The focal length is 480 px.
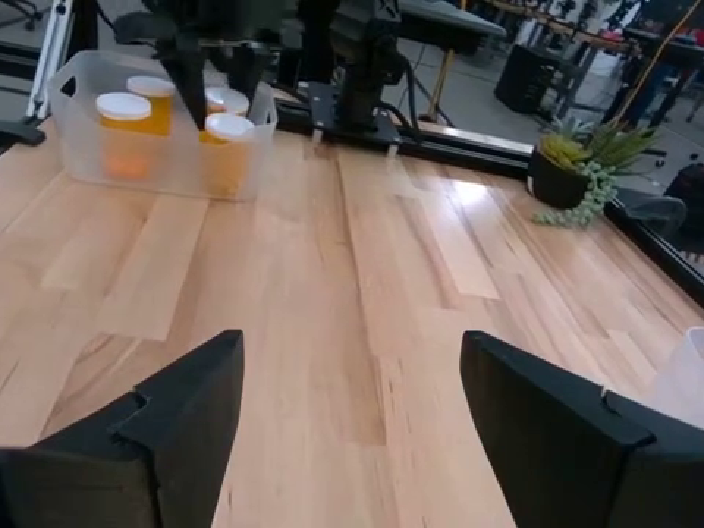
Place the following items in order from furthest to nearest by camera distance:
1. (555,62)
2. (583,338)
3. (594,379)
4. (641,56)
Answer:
(555,62)
(641,56)
(583,338)
(594,379)

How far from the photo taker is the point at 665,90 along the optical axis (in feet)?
12.828

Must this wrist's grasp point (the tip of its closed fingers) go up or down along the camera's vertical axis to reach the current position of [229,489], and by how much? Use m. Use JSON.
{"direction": "down", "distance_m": 0.094}

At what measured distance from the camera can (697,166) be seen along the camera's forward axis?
292.5 centimetres

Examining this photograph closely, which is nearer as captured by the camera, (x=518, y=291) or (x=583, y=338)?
(x=583, y=338)

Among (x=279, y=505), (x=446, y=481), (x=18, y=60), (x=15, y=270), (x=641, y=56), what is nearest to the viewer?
(x=279, y=505)

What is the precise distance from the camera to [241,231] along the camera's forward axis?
0.421m

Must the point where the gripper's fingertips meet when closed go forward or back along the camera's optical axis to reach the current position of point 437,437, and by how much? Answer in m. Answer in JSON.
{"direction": "forward", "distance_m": 0.186}

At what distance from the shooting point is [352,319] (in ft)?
1.199

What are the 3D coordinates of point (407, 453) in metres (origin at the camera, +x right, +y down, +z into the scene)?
(0.031, 0.111, 0.280)

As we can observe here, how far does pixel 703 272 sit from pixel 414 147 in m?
0.368

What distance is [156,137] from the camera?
404 mm

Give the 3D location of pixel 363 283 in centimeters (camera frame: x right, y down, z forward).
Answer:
(0.8, 1.7, 40.4)

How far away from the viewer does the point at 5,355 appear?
257mm

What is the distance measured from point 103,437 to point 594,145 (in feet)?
2.273

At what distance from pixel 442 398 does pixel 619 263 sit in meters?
0.360

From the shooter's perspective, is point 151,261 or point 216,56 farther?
point 216,56

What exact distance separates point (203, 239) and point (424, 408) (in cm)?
22.3

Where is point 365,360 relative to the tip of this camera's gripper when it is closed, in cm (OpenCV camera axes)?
(0.7, 4.7, 22.3)

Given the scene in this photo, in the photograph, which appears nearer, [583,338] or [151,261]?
[151,261]

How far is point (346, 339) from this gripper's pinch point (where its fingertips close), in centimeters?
23.9

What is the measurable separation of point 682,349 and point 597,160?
1.228 ft

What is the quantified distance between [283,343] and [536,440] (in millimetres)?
258

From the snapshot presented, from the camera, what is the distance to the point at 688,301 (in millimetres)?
538

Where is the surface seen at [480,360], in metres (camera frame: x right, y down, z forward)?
(0.026, 0.019, 0.098)

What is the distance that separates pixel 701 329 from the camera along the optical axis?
0.317 meters

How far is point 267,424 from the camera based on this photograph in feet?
0.884
